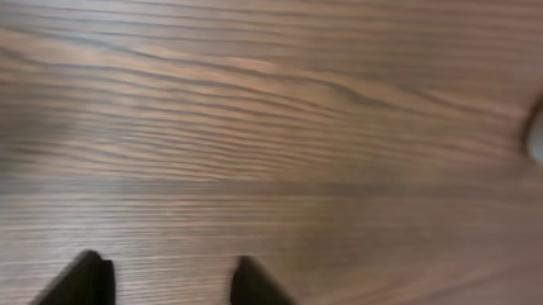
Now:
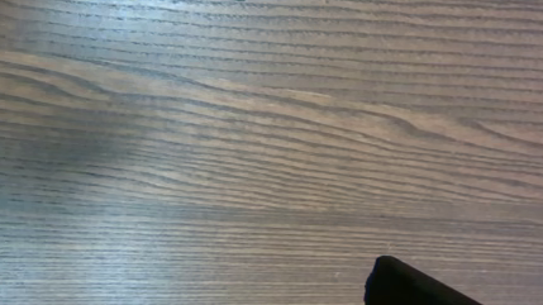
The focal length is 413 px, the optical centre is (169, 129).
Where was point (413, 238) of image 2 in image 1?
[359, 205]
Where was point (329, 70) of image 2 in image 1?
[272, 37]
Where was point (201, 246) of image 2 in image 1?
[147, 221]
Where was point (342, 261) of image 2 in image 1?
[291, 230]
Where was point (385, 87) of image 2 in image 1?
[328, 55]
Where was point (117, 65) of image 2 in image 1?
[45, 33]
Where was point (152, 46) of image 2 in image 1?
[83, 12]
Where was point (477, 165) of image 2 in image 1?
[419, 131]
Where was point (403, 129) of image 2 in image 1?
[347, 97]
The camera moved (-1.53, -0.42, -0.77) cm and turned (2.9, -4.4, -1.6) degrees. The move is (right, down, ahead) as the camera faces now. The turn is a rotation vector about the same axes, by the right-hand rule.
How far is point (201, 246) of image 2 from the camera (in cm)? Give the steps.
In image 1: (147, 221)
Lens distortion: small
Without the rotation = (147, 221) rotated by (-2.9, 4.4, 1.6) degrees = (176, 243)
Shift in x = 176 - 201 = -25 px
Pixels from centre = 176 - 169 = 7 px
Depth = (focal length * move right - pixels from centre * move ahead) / shift = (413 * (-1.53) - 7 * (-0.77)) / (-25) = (-631.89 - (-5.39)) / (-25) = -626.5 / (-25) = 25.1 cm
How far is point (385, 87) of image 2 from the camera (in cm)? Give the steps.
In image 1: (328, 55)
Lens distortion: small
Without the rotation = (328, 55) rotated by (-2.9, 4.4, 1.6) degrees = (366, 79)
Shift in x = 366 - 385 = -19 px
Pixels from centre = 366 - 169 = 197 px
Depth = (focal length * move right - pixels from centre * move ahead) / shift = (413 * (-1.53) - 197 * (-0.77)) / (-19) = (-631.89 - (-151.69)) / (-19) = -480.2 / (-19) = 25.3 cm
